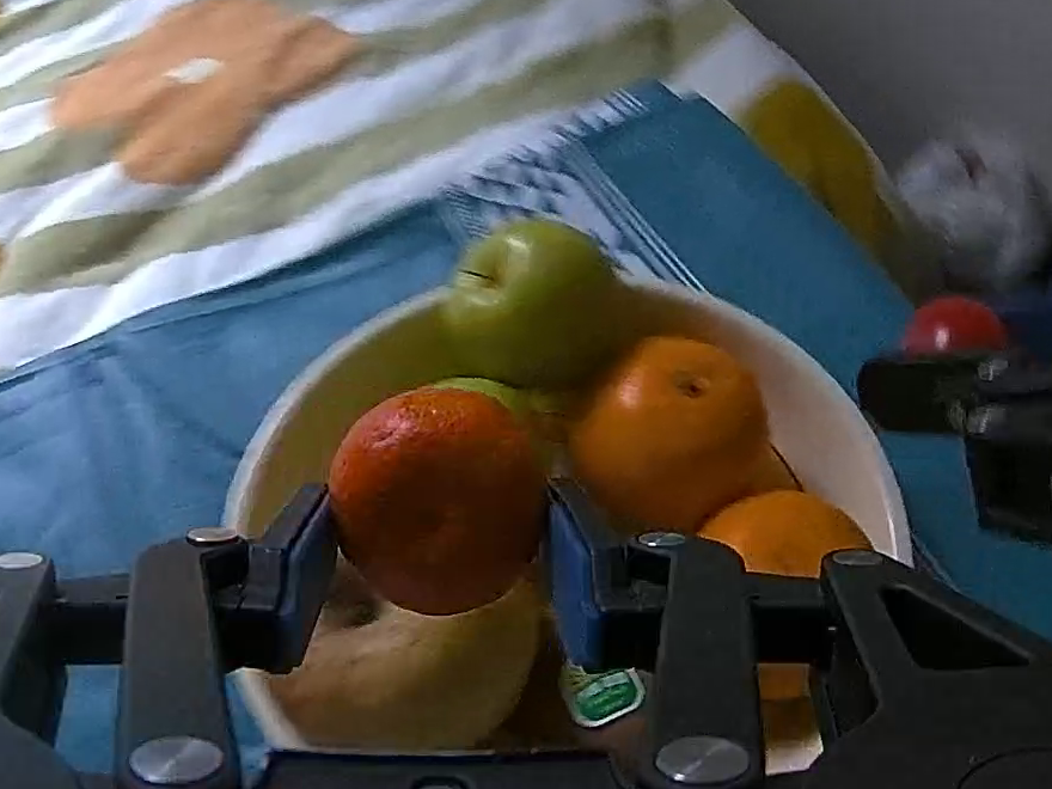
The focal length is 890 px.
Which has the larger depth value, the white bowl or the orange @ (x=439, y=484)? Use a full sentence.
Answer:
Between the white bowl and the orange @ (x=439, y=484), the greater distance from the camera belongs to the white bowl.
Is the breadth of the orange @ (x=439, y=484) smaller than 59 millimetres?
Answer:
yep
